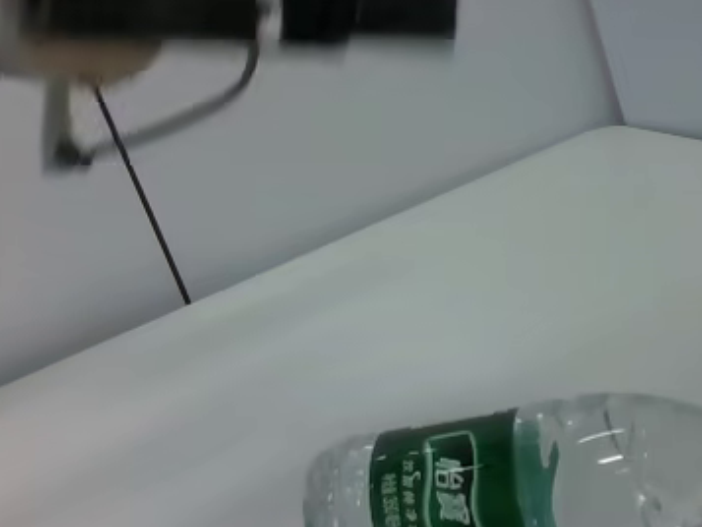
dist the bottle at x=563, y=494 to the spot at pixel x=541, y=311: 10.1 inches
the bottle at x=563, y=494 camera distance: 15.6 inches
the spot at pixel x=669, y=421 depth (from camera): 15.9 inches
